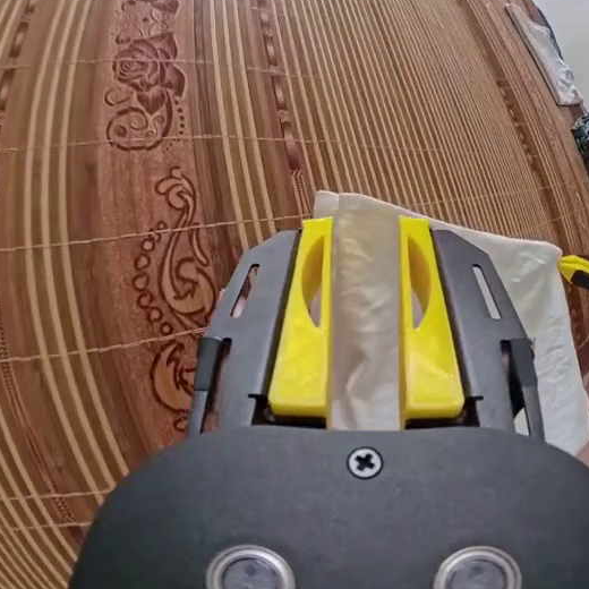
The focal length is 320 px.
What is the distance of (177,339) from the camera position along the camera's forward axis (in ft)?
0.73

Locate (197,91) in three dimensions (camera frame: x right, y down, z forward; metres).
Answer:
(-0.093, -0.168, 0.237)

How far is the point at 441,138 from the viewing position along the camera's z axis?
0.36 m

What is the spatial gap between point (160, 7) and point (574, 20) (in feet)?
11.78

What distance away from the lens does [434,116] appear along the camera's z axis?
361mm

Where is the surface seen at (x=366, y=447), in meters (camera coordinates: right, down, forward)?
(0.012, 0.029, 0.055)

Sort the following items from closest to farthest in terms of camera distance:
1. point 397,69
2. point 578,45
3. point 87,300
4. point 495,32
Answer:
point 87,300, point 397,69, point 495,32, point 578,45

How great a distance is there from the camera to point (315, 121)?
0.28 metres

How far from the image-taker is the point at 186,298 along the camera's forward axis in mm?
226

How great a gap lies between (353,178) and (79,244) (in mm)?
245

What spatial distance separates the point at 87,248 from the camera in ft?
0.66

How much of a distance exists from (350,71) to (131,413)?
0.40 meters

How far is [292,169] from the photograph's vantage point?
10.52 inches

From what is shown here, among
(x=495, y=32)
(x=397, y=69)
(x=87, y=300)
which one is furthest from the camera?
(x=495, y=32)

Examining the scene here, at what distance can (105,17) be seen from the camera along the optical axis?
0.20m

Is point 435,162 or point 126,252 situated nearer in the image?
point 126,252

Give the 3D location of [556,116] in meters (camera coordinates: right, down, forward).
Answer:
(0.701, -0.456, 0.567)

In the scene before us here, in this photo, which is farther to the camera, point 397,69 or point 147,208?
point 397,69

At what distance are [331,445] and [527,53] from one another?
1019 mm

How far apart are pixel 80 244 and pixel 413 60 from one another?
0.47m

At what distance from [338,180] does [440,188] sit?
0.15 m

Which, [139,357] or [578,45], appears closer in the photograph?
[139,357]

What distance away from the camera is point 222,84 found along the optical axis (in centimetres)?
24.6
